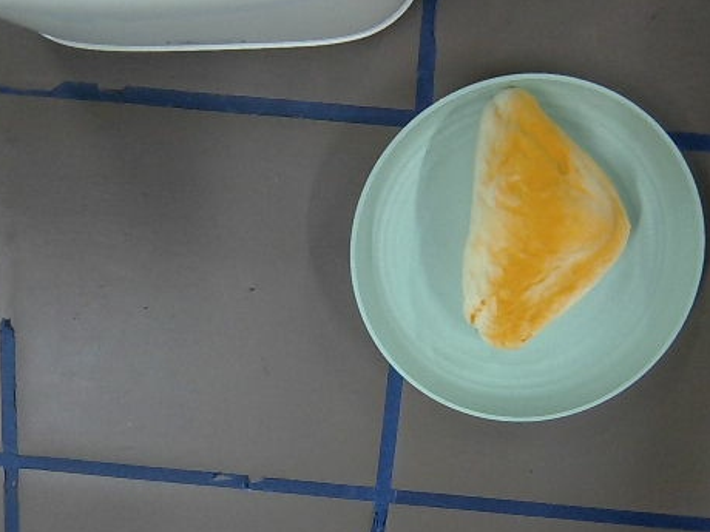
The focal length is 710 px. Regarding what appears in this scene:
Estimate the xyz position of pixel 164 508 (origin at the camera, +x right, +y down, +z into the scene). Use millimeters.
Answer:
(-126, 160, 465)

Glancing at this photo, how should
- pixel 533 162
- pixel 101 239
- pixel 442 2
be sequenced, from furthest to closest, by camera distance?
pixel 101 239 → pixel 442 2 → pixel 533 162

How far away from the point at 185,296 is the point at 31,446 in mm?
147

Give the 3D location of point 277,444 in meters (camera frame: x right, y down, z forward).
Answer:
(-0.050, 0.115, 0.455)

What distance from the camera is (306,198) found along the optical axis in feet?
1.40

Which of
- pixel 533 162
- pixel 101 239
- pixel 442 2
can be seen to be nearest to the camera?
pixel 533 162

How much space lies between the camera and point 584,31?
16.00 inches

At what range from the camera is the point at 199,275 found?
0.44 metres

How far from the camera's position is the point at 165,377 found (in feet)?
1.48

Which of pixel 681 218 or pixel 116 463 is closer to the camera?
pixel 681 218

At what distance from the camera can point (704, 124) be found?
412 mm

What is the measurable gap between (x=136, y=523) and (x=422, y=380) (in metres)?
0.22

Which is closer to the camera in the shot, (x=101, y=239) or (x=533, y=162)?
(x=533, y=162)

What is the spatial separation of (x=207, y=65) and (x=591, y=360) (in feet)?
0.94

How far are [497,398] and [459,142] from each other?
15.5 cm

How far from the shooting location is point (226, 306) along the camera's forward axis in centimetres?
44.1

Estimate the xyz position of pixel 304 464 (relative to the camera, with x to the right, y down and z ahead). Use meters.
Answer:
(-0.033, 0.129, 0.456)

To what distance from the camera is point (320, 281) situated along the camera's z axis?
43.6 cm

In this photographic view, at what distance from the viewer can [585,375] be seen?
0.43 m

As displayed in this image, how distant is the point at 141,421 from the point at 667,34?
0.39m

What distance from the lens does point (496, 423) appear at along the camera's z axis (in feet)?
1.47

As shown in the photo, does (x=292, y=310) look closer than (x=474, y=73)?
No

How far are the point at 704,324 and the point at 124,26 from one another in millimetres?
364
